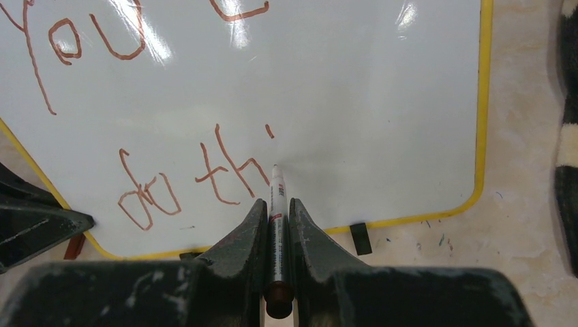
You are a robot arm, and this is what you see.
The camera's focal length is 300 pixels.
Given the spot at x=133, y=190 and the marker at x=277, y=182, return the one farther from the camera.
the spot at x=133, y=190
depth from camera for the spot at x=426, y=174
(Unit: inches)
8.5 in
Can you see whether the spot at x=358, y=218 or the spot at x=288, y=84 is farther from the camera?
the spot at x=358, y=218
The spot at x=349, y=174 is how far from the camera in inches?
8.7 in
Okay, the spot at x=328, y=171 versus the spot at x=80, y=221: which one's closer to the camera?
the spot at x=328, y=171
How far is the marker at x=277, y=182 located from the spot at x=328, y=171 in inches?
2.1 in
